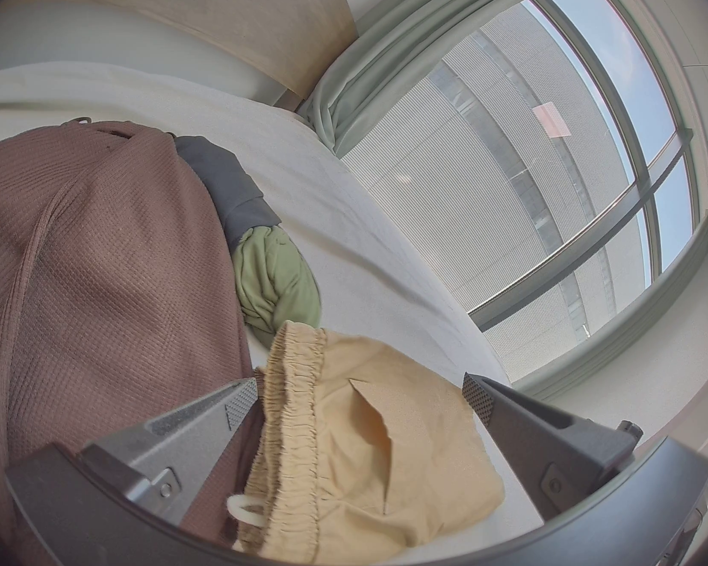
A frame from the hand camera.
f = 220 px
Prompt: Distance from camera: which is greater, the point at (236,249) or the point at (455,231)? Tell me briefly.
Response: The point at (455,231), by depth.

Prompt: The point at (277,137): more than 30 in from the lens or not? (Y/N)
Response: N

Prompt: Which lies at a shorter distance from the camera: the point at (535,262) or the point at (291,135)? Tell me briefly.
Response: Should be the point at (291,135).

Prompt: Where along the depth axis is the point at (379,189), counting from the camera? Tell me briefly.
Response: Around 44.0 in.

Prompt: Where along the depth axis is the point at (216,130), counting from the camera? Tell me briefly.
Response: About 11.4 in from the camera.

